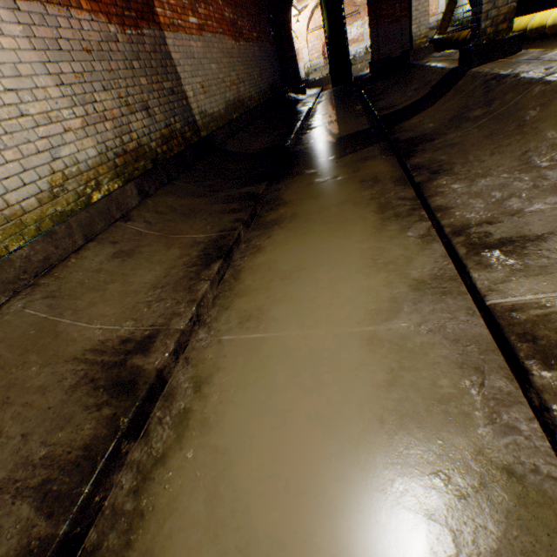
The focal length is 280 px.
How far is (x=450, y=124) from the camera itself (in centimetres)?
329

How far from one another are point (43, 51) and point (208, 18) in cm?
490

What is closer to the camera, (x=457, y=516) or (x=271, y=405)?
(x=457, y=516)

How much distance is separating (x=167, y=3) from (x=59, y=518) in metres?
6.55

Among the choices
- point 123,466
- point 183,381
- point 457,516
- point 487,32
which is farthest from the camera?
point 487,32

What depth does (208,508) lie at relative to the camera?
3.43ft

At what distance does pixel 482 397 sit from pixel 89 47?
4.62 m

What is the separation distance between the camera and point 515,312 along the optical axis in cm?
118

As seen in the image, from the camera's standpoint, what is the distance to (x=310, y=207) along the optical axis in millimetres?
3004

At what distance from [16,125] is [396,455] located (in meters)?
3.50

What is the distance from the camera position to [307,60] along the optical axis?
24047 mm

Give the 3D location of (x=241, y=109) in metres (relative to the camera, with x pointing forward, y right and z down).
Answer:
(7.32, -0.97, -4.45)

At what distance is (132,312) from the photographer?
201cm

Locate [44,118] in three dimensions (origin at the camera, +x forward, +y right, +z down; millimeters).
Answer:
(2547, -2137, -1460)

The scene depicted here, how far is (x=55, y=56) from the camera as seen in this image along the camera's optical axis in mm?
2703

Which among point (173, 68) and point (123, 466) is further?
point (173, 68)

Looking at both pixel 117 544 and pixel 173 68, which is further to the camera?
pixel 173 68

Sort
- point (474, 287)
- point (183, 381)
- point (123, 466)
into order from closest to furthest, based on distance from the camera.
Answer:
point (123, 466) → point (474, 287) → point (183, 381)

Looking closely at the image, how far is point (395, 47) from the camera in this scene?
38.1ft

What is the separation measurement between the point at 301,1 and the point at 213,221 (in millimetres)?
23767

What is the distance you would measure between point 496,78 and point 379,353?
3.94m

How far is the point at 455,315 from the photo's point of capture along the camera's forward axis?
55.3 inches

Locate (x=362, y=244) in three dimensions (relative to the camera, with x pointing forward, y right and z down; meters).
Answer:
(2.15, 0.65, -0.26)
